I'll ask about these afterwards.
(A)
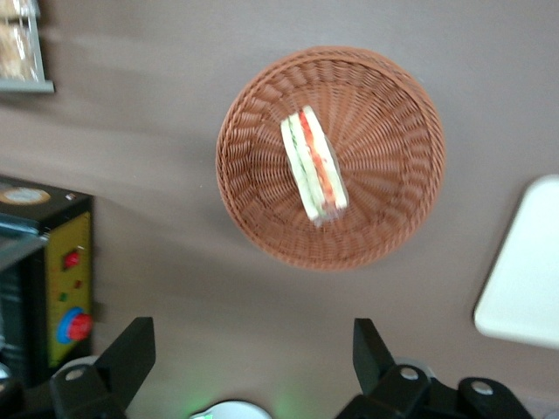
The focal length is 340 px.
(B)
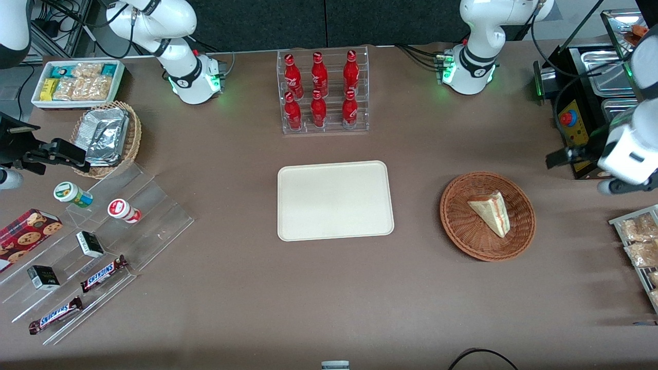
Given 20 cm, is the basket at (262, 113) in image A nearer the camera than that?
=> No
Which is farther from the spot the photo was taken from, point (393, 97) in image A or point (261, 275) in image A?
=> Of point (393, 97) in image A and point (261, 275) in image A, the more remote from the camera is point (261, 275) in image A.
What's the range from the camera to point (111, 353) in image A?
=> Point (111, 353) in image A sits 11.6 cm from the camera.
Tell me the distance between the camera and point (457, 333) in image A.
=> The photo places point (457, 333) in image A at a depth of 57.0 cm.
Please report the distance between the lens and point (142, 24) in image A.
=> The range from the camera to point (142, 24) in image A is 44.7 cm.
